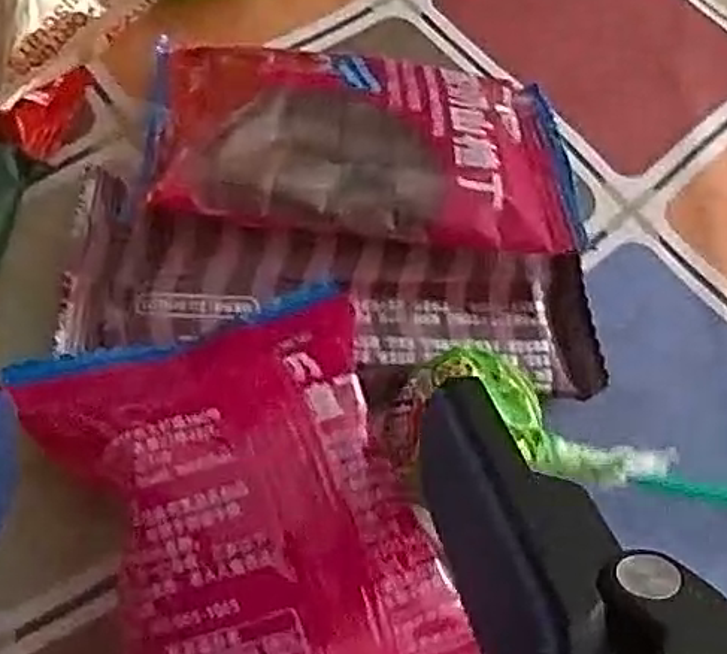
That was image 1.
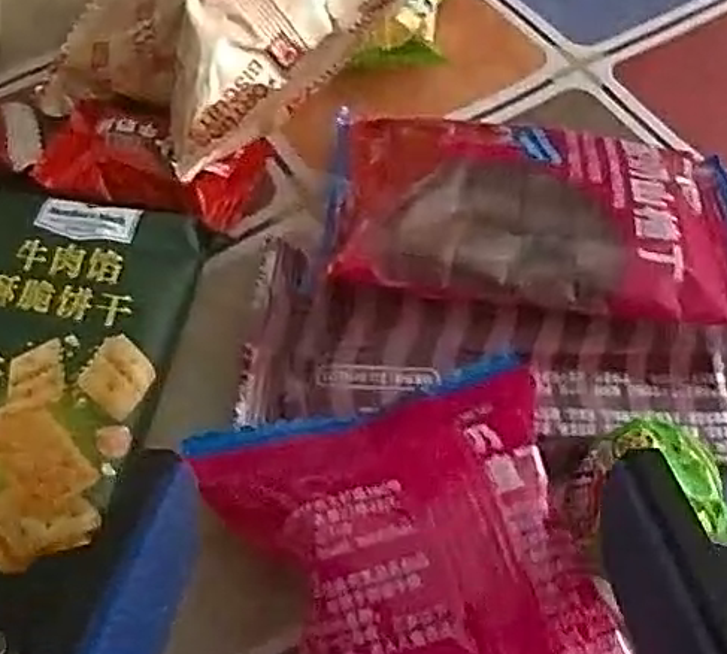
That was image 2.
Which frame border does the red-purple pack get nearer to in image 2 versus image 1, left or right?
right
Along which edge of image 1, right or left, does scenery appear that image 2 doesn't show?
right
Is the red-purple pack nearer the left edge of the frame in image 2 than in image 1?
no
